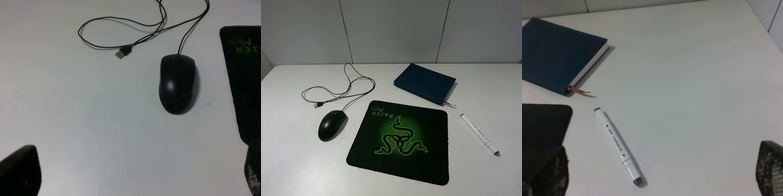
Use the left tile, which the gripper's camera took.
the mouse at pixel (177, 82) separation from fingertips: 263 mm
